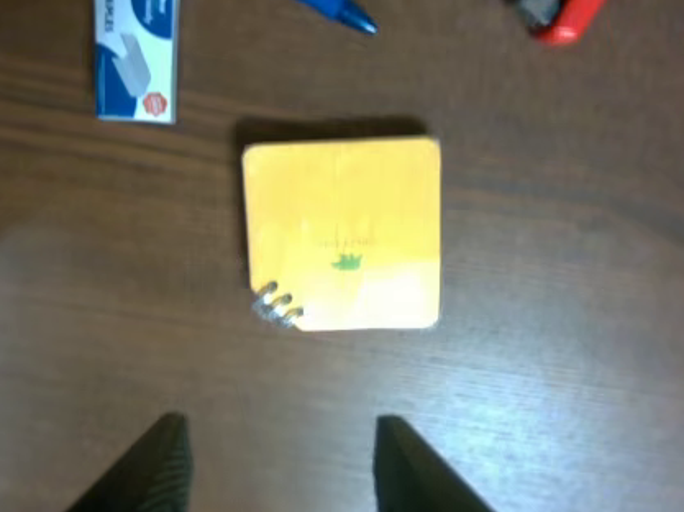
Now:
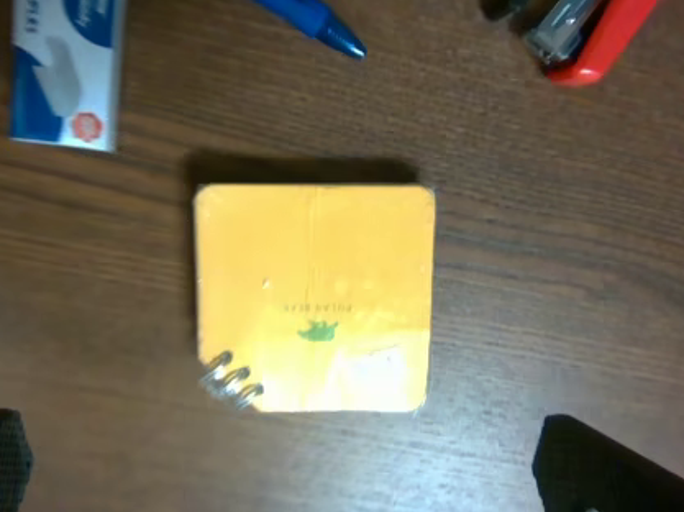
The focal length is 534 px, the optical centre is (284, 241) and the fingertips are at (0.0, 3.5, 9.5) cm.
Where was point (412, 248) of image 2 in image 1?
[422, 191]
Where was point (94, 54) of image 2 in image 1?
[158, 46]
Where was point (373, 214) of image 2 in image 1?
[388, 163]
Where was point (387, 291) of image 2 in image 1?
[403, 227]
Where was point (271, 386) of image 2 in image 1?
[310, 309]
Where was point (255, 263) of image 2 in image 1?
[293, 208]
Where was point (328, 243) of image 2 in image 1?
[352, 189]
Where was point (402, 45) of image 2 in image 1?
[408, 20]
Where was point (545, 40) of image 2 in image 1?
[530, 8]
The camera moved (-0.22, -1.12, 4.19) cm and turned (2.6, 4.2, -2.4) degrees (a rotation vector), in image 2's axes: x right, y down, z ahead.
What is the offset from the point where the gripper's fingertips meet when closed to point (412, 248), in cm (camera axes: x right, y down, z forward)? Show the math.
Same point in image 1: (422, 191)
Lens distortion: small
Without the rotation = (422, 191) rotated by (-2.6, -4.2, 2.4) degrees = (382, 221)
Disparity in x = 382 - 412 = -30 px
Pixels from centre = 382 - 284 = 98 px
Depth = (focal length * move right - pixels from centre * move ahead) / disparity = (534 * (-0.22) - 98 * 4.19) / (-30) = (-117.48 - 410.62) / (-30) = -528.1 / (-30) = 17.6 cm
Right of the camera = (x - centre x) * depth / focal length = (412 - 284) * 17.6 / 534 = 4.2 cm
Down from the camera = (y - centre y) * depth / focal length = (248 - 241) * 17.6 / 534 = 0.2 cm
From the fingertips = (right, down, depth) - fingertips = (4.2, 0.2, 17.6) - (0.0, 3.5, 9.5) = (4.2, -3.3, 8.1) cm
Between the fingers? no
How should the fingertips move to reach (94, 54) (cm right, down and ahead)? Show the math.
Same point in image 1: (158, 46)
Lens distortion: small
Without the rotation = (158, 46) rotated by (-2.6, -4.2, 2.4) degrees = (126, 64)
Disparity in x = 126 - 94 = 32 px
Pixels from centre = 126 - 284 = -158 px
Depth = (focal length * move right - pixels from centre * move ahead) / disparity = (534 * (-0.22) - (-158) * 4.19) / 32 = (-117.48 - (-662.02)) / 32 = 544.54 / 32 = 17.0 cm
Right of the camera = (x - centre x) * depth / focal length = (94 - 284) * 17.0 / 534 = -6.0 cm
Down from the camera = (y - centre y) * depth / focal length = (54 - 241) * 17.0 / 534 = -6.0 cm
From the fingertips = (right, down, depth) - fingertips = (-6.0, -6.0, 17.0) - (0.0, 3.5, 9.5) = (-6.0, -9.5, 7.5) cm
Between the fingers? no
